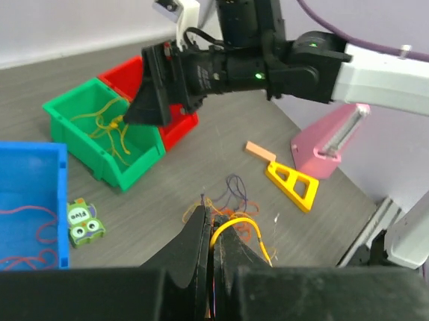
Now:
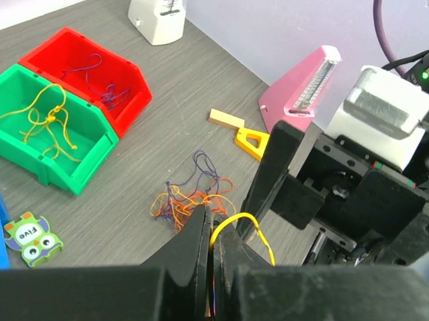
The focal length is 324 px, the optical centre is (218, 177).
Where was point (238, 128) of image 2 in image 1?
[269, 161]
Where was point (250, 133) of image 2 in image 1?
[279, 168]
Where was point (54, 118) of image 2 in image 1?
[116, 125]
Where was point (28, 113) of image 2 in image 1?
[96, 118]
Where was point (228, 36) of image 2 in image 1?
hidden
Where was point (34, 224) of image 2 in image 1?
[85, 209]
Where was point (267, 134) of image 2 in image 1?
[295, 171]
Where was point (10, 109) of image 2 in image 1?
[83, 112]
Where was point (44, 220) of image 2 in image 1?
[93, 207]
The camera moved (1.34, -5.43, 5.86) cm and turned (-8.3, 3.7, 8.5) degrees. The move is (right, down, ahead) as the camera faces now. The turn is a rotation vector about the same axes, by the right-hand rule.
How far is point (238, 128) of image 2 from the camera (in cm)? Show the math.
In image 1: (269, 161)
Lens distortion: small
Corrected for the turn = (269, 161) rotated by (8.3, -3.7, -8.5) degrees = (242, 108)
Disparity in y = 108 - 128 = -20 px
Pixels from centre = 108 - 177 = -69 px
Depth = (focal length · move down - pixels from centre · move ahead) / disparity = (324 · (-5.43) - (-69) · 5.86) / (-20) = (-1759.32 - (-404.34)) / (-20) = -1354.98 / (-20) = 67.7 cm
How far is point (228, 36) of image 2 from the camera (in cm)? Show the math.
In image 1: hidden, so can't triangulate
Depth by eye ≈ 81.6 cm
